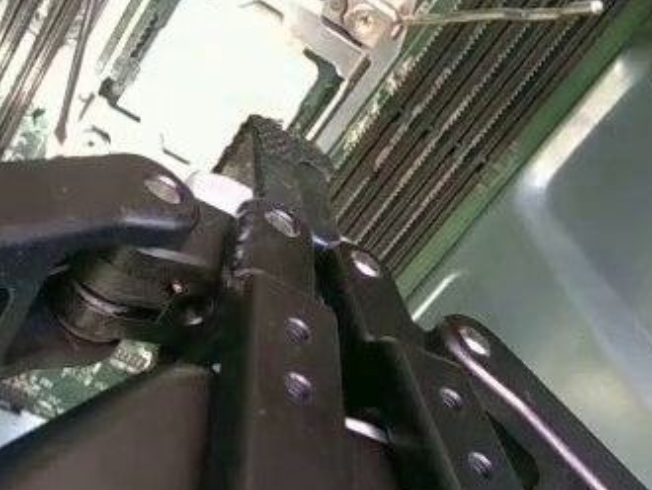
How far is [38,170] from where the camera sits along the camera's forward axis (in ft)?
0.315

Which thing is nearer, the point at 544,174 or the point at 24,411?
the point at 544,174

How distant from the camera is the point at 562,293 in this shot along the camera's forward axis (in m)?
0.208

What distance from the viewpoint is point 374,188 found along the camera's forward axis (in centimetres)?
23.9

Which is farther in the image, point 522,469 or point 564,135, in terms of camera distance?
point 564,135

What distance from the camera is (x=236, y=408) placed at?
0.250 ft

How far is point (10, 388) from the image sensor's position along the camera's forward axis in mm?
265

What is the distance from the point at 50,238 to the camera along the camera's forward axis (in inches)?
3.48

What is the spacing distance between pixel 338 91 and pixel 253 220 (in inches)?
4.18

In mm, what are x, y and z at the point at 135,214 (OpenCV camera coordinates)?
(-25, -4, 101)

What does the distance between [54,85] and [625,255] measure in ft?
0.508

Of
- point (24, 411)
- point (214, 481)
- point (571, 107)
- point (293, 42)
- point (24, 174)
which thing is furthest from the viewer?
point (24, 411)

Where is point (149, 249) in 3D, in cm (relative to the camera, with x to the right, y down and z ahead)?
(-2.4, 0.1, 10.4)

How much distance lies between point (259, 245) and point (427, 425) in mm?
38

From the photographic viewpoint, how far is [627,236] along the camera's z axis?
20.0cm

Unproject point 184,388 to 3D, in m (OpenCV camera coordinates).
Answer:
(-0.015, 0.015, 0.083)

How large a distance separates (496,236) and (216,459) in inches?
7.19

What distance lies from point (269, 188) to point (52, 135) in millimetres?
111

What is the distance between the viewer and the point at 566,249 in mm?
216

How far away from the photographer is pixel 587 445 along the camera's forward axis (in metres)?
0.113

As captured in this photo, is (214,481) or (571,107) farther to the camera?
(571,107)

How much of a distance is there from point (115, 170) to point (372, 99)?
0.431 ft

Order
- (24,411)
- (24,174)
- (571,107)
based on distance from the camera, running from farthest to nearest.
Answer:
(24,411) → (571,107) → (24,174)
